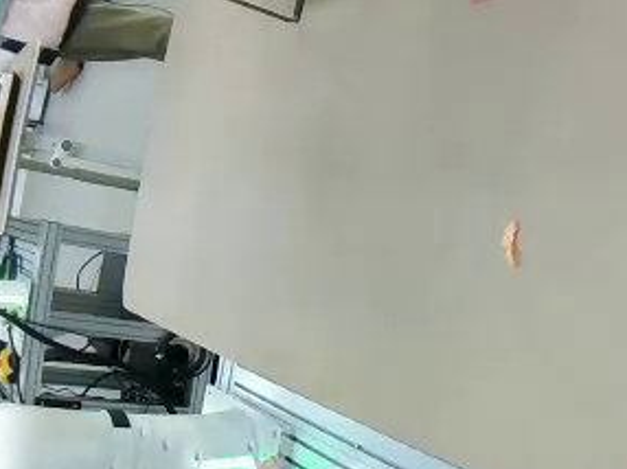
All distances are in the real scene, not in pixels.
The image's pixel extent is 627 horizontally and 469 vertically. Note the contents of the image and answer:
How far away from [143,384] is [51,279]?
0.566 meters

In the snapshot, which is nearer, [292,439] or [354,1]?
[354,1]

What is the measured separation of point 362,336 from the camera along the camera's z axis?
662mm

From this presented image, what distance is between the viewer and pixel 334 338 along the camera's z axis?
696mm

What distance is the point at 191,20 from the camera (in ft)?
3.720

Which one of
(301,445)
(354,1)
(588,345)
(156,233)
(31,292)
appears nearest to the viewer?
(588,345)

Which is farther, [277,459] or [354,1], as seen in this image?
[277,459]

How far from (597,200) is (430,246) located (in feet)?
0.531

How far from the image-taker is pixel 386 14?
707mm

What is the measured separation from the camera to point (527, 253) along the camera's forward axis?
518mm

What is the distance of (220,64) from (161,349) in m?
1.715

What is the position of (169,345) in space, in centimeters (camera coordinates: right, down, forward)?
(-48.1, 36.4, 258.4)

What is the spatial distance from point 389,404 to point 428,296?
0.311 feet

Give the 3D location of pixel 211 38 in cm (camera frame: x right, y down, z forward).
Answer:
(-14.2, -26.7, 105.1)

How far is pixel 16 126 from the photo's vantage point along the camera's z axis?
219.7 cm

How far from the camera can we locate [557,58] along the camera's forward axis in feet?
1.701

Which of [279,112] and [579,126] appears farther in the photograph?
[279,112]

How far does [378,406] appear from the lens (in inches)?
24.74

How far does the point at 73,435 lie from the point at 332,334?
40.9cm

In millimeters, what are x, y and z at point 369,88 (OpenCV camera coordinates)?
(50, -133, 711)

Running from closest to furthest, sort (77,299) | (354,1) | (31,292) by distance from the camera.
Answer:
1. (354,1)
2. (31,292)
3. (77,299)

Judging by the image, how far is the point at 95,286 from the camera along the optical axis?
3344 millimetres

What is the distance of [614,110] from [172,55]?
33.14 inches
